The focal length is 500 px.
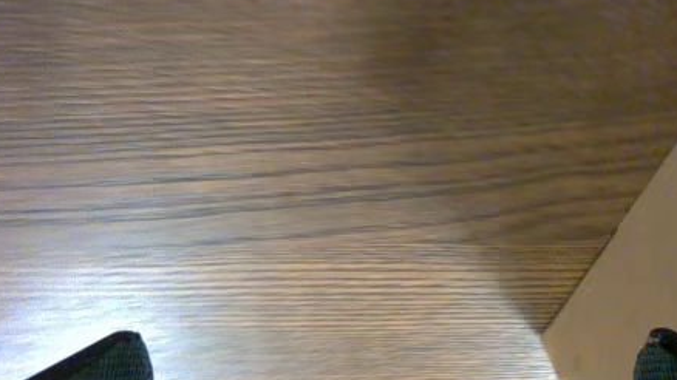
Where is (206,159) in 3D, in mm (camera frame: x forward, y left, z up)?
(160, 40, 9)

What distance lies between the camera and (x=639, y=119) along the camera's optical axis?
14.2cm

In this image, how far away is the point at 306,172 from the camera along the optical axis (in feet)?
0.518

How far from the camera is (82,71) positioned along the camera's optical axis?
0.157m

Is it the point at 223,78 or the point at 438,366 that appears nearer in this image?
the point at 223,78

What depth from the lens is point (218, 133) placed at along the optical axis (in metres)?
0.158

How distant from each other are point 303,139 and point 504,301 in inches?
3.34

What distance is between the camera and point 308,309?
0.171 meters

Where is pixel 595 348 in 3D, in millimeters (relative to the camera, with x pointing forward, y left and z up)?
(137, -74, -46)

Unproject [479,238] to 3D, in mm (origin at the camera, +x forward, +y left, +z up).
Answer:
(158, -46, -16)

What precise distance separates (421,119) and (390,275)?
0.171 ft

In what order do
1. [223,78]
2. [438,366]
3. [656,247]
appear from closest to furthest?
[656,247] < [223,78] < [438,366]

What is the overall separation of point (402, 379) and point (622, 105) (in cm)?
11.6

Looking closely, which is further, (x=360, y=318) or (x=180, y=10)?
(x=360, y=318)

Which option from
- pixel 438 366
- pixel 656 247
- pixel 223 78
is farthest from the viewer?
pixel 438 366

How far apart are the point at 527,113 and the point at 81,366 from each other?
12.5 centimetres

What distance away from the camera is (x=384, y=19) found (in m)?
0.142

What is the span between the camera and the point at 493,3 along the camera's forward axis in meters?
0.138

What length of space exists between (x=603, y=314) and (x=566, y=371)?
0.021 metres

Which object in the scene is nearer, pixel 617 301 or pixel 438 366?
pixel 617 301

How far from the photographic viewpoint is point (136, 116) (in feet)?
0.521

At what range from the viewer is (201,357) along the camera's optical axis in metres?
0.181
